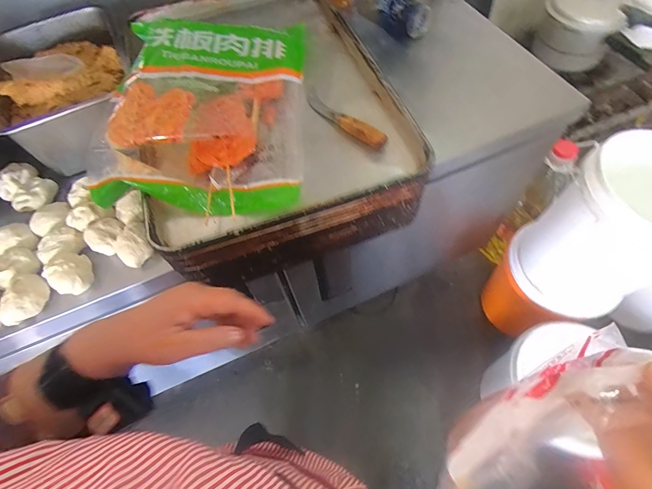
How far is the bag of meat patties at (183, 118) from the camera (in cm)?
56.0
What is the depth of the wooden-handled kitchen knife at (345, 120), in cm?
56.3
